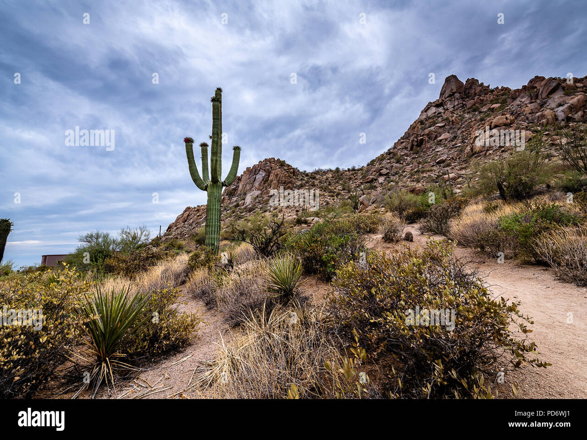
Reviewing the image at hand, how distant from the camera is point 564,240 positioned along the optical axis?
15.4 feet

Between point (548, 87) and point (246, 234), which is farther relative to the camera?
point (548, 87)

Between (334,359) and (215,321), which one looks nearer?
(334,359)

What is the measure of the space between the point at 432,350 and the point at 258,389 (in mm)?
1701

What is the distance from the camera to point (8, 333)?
2275 millimetres

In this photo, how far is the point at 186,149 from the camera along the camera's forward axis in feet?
32.9

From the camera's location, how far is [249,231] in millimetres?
14570

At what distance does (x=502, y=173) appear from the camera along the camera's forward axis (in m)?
10.2

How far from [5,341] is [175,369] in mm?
1686

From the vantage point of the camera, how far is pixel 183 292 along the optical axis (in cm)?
662

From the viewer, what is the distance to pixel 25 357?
2.25 meters

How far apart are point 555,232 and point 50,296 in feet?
30.8

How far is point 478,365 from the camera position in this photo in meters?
1.91

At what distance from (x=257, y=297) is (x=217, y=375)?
6.08 ft

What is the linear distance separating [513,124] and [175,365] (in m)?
33.8

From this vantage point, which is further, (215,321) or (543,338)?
(215,321)

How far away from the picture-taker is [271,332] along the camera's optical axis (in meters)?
3.13

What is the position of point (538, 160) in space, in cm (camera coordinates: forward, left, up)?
(1054, -1178, 286)

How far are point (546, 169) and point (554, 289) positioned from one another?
9.43 meters

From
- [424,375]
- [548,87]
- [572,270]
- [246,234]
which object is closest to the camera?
[424,375]

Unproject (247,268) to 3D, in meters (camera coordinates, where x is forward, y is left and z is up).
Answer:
(5.97, 1.25, -1.32)

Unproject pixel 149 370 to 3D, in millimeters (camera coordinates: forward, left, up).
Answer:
(2988, 1958, -2044)

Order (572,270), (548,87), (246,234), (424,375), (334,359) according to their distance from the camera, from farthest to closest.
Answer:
1. (548,87)
2. (246,234)
3. (572,270)
4. (334,359)
5. (424,375)
